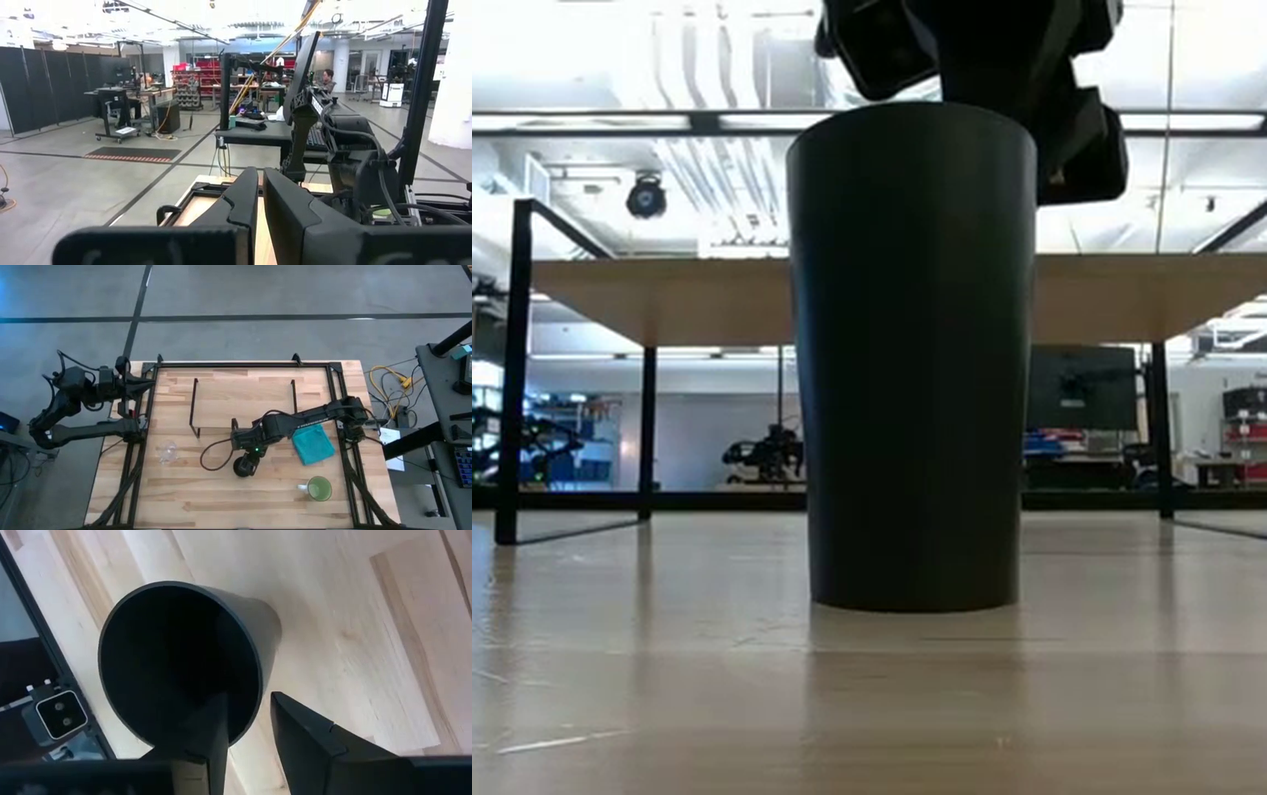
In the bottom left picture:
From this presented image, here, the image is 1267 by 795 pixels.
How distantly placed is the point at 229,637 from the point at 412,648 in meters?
0.144

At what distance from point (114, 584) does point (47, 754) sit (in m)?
0.195

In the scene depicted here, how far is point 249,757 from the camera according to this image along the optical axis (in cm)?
27.3

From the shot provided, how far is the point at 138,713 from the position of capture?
13.0 cm

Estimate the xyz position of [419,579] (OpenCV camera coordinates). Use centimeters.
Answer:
(13.3, -6.0, 18.9)

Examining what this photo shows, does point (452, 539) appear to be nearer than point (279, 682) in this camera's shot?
Yes

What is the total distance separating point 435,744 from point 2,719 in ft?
1.337

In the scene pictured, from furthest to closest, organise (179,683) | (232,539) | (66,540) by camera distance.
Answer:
(66,540) → (232,539) → (179,683)

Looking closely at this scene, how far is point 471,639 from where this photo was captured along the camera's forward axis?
0.623 ft

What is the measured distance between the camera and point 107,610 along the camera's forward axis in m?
0.272

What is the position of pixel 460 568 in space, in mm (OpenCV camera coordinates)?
(154, -65, 181)

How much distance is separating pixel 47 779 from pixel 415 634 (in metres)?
0.234

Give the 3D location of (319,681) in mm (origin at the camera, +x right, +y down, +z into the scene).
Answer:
(73, 17, 232)

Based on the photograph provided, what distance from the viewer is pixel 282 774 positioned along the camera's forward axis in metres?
0.266

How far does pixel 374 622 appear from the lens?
20.5 cm

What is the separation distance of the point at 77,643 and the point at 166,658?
0.186 metres

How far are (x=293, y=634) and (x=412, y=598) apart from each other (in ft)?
0.298

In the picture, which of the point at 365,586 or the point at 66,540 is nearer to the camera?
the point at 365,586

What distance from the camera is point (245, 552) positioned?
0.220 meters

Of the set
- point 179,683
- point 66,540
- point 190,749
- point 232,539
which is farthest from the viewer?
point 66,540

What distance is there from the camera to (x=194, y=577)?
0.779ft

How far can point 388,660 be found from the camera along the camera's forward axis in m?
0.210

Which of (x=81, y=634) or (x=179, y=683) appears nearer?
(x=179, y=683)
